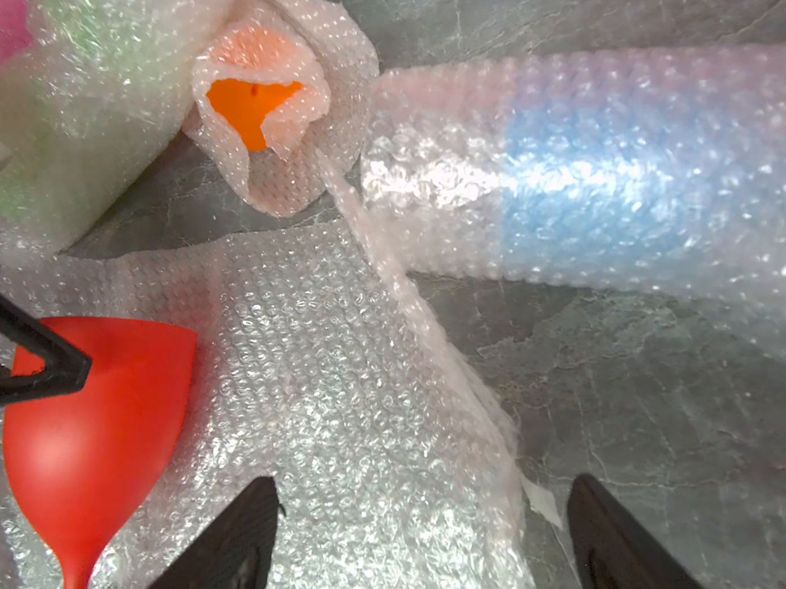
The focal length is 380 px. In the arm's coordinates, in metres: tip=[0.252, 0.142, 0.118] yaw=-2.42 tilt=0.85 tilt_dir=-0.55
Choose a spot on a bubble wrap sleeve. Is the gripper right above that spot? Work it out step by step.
Bubble wrap sleeve: at (615, 187)
Spot straight below the gripper: (485, 466)
Error right in the picture: about 0.062 m
Error up in the picture: about 0.092 m
Picture right, in the arm's axes = (cos(yaw), sin(yaw)) = (cos(-2.42), sin(-2.42)) = (-0.751, -0.661)
Picture up, in the arm's axes = (-sin(yaw), cos(yaw)) = (0.661, -0.751)
Move = error right * picture right + error up * picture up = 0.062 * (-0.751, -0.661) + 0.092 * (0.661, -0.751) = (0.014, -0.110) m
Goal = tip + move = (0.252, 0.142) + (0.014, -0.110) = (0.266, 0.032) m
Length of the move = sqrt(0.014^2 + (-0.110)^2) = 0.111 m
Lined up (within 0.02 m)? 0.111 >= 0.02, so no
